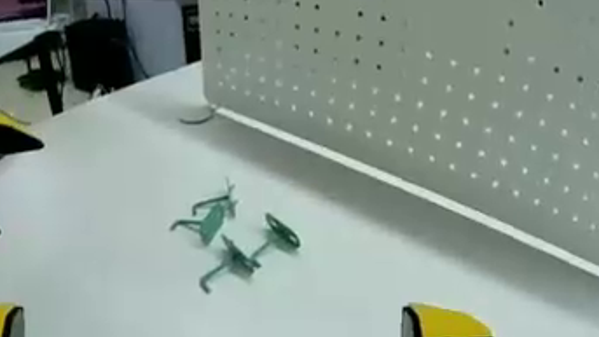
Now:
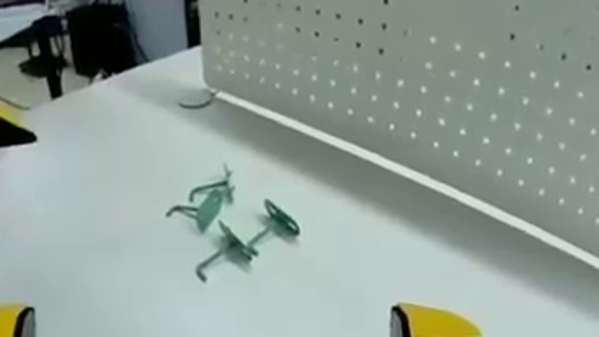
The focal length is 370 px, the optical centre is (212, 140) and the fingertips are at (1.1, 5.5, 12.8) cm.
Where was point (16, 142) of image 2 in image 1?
[24, 149]
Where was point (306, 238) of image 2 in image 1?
[307, 250]
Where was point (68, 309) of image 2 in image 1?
[69, 317]
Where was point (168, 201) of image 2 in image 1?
[171, 215]
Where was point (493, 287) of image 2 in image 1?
[490, 294]
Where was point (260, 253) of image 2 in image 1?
[262, 266]
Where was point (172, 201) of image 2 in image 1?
[175, 215]
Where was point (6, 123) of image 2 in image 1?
[14, 131]
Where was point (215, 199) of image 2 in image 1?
[218, 214]
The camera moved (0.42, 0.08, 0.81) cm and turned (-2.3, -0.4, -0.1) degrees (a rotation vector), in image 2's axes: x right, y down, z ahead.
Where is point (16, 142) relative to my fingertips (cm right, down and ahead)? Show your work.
In image 1: (24, 149)
Lens distortion: too large to triangulate
Estimated depth: about 23.8 cm
Right of the camera: about -14.0 cm
Down from the camera: about 0.1 cm
From the fingertips = (right, down, depth) - fingertips = (-14.0, 0.1, 23.8) - (1.1, 5.5, 12.8) = (-15.1, -5.4, 11.0) cm
Would the fingertips close on that exact spot? no
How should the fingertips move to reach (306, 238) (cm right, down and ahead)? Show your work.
In image 1: (307, 250)
Lens distortion: small
With the camera's turn undone = (307, 250) rotated by (2.3, 0.4, 0.1) degrees = (309, 234)
Parallax in y = 234 - 238 = -4 px, too small to triangulate
Estimated depth: about 30.2 cm
Right of the camera: about 8.1 cm
Down from the camera: about 8.4 cm
From the fingertips = (right, down, depth) - fingertips = (8.1, 8.4, 30.2) - (1.1, 5.5, 12.8) = (7.0, 2.9, 17.4) cm
Would the fingertips close on that exact spot? no
